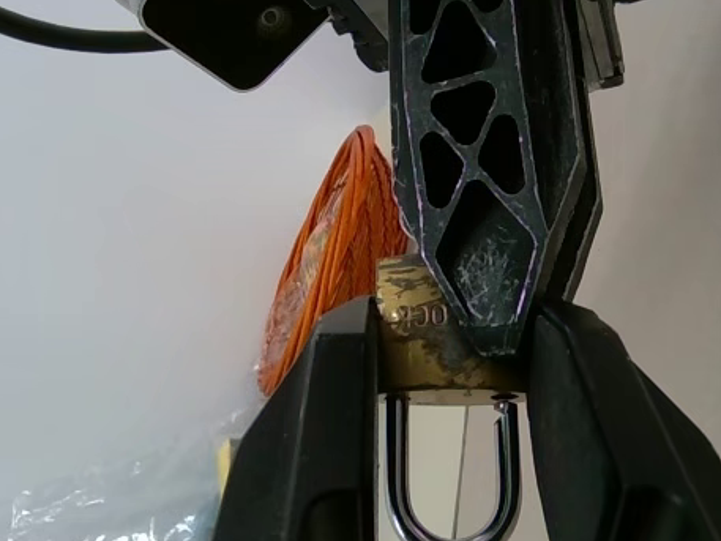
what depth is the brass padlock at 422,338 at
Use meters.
0.090
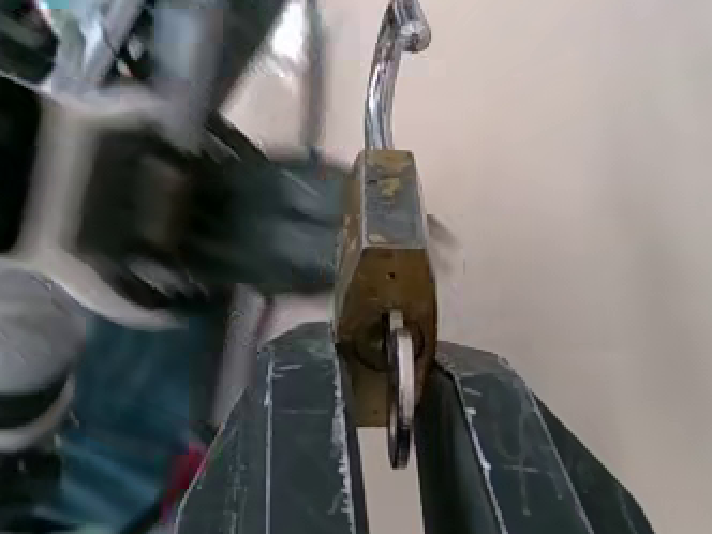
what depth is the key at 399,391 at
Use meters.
0.087
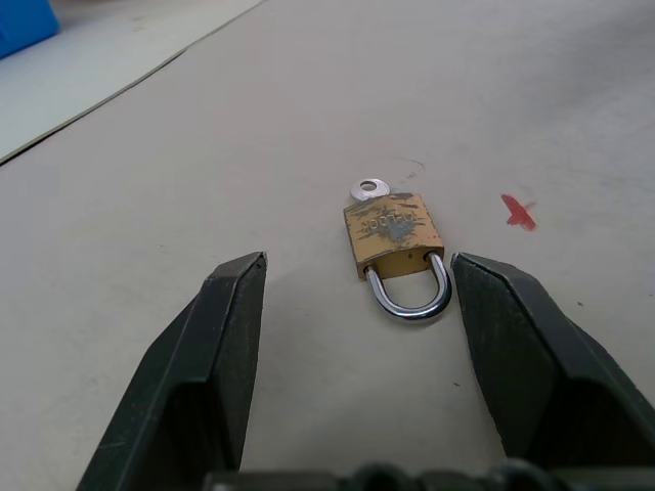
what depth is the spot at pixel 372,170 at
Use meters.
0.145
